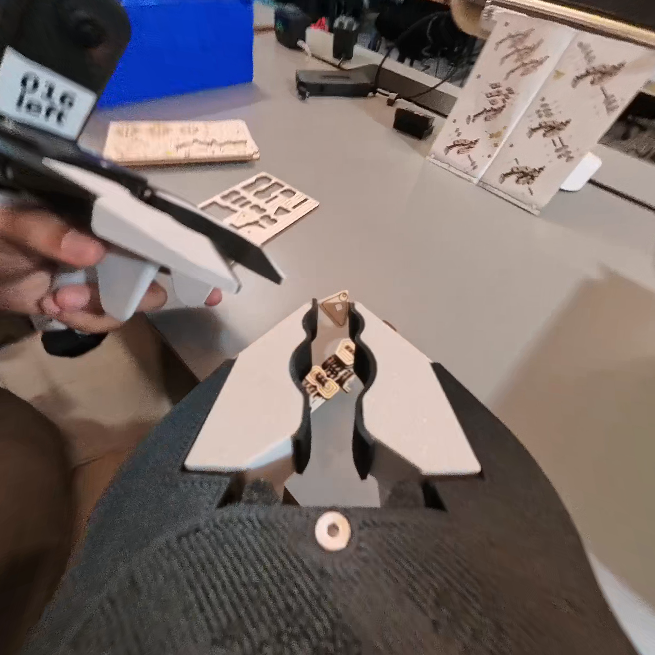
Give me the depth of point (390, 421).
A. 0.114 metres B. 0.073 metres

B. 0.073 metres

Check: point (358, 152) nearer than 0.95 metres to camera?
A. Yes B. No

A. Yes

